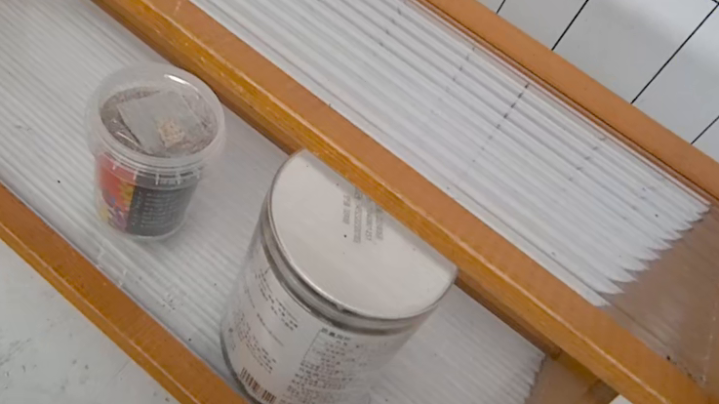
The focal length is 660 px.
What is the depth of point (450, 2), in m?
0.320
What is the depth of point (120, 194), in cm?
33.3
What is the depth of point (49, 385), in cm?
31.7
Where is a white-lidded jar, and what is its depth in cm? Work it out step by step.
Position in the image: (340, 289)
Opposite edges: (250, 249), (389, 360)
Span in pixels = sqrt((389 - 250)**2 + (360 - 249)**2) = 178 px
True span ~ 7.1 cm
Distance = focal length * true span / span in pixels = 660 * 7.1 / 178 = 26.3 cm
